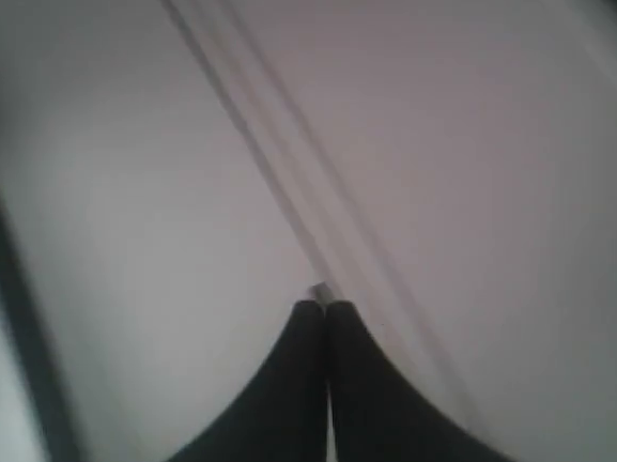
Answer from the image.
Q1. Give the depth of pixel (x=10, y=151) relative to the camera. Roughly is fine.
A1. Approx. 113 cm

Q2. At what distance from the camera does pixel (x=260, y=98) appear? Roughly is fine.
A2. Approx. 82 cm

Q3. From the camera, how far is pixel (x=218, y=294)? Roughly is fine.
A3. Approx. 84 cm

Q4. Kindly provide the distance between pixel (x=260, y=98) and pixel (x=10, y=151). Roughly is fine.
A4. Approx. 64 cm

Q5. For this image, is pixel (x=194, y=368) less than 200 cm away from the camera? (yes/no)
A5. Yes

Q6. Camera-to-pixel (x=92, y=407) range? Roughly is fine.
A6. Approx. 96 cm

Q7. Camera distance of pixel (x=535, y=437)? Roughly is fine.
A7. Approx. 61 cm

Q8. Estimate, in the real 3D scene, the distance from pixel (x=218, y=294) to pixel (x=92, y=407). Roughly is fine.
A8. Approx. 34 cm

